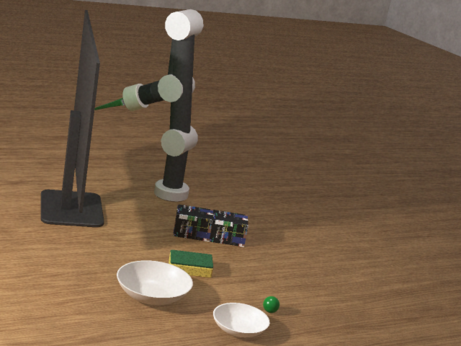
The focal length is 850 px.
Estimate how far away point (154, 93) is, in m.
2.50
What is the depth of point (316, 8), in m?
6.14
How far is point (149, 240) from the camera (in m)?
2.27
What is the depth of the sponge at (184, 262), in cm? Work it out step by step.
True size ≈ 11.1 cm
Opposite edges: (168, 261), (213, 266)
Size in the image = sqrt((213 - 168)^2 + (266 - 261)^2) = 45 px
Depth = focal length * true size / size in the image = 850 * 11.1 / 45 = 209.7 cm
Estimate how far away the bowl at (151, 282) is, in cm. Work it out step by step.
True size ≈ 17.3 cm
Opposite edges: (117, 279), (191, 286)
Size in the image = sqrt((191 - 117)^2 + (286 - 279)^2) = 74 px
Depth = focal length * true size / size in the image = 850 * 17.3 / 74 = 198.7 cm
